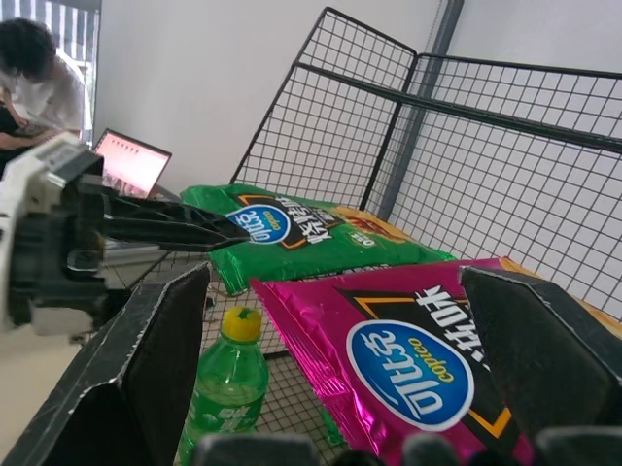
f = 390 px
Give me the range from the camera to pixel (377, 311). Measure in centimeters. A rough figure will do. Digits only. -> 16
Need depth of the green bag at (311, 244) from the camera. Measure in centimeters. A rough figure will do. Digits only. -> 26
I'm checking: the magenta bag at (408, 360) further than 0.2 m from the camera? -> no
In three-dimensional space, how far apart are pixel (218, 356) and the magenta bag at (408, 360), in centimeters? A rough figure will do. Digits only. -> 18
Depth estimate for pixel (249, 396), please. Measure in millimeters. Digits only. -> 286
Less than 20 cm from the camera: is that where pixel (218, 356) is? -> no
